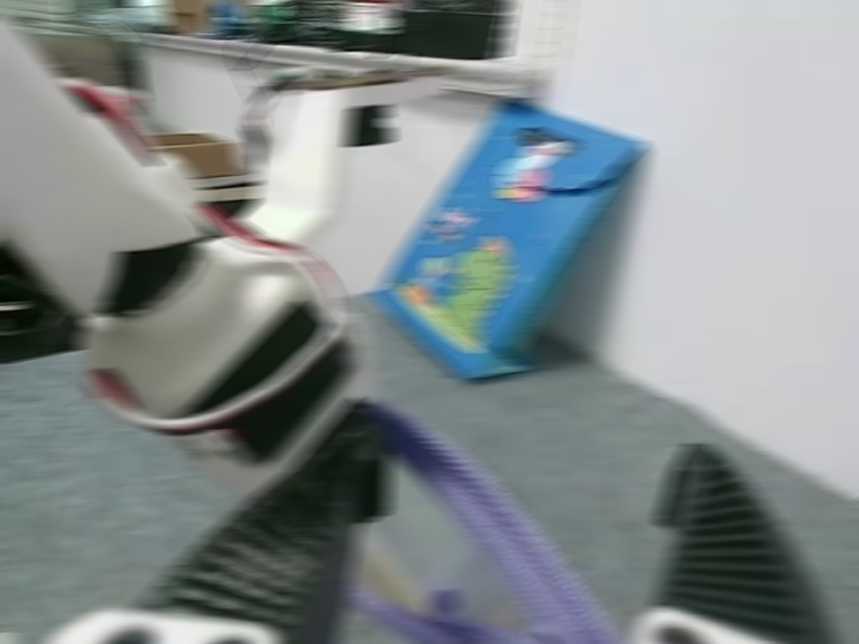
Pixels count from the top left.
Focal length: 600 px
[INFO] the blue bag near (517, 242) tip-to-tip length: 25.6 cm
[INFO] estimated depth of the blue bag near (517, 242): 57.4 cm
